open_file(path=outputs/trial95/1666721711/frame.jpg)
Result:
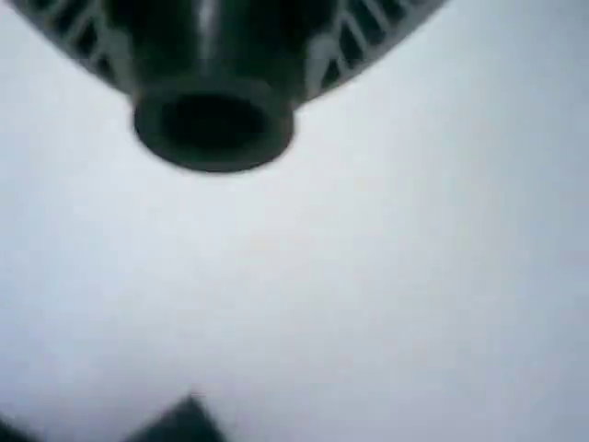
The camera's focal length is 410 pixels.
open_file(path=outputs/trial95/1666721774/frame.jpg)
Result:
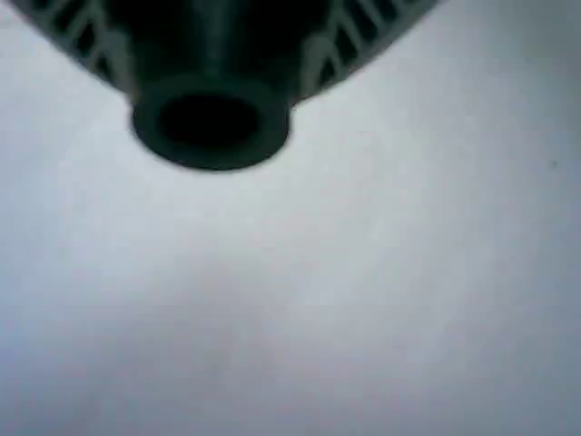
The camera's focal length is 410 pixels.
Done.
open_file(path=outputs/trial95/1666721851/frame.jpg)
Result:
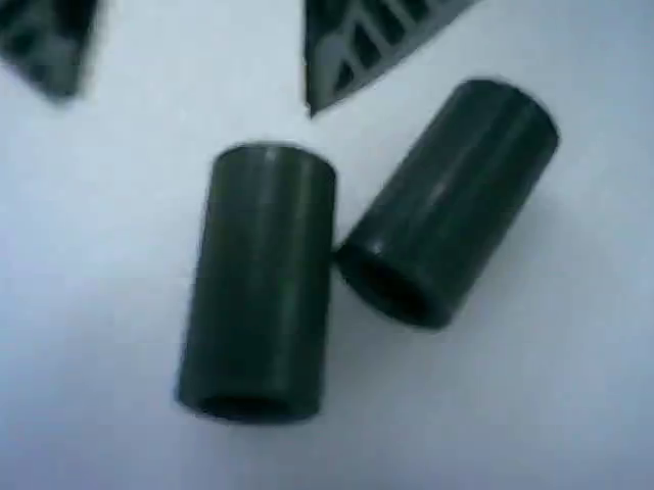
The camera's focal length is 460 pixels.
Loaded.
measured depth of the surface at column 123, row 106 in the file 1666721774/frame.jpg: 0.16 m
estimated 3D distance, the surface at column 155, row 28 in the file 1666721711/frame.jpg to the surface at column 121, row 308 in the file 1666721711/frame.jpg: 0.19 m
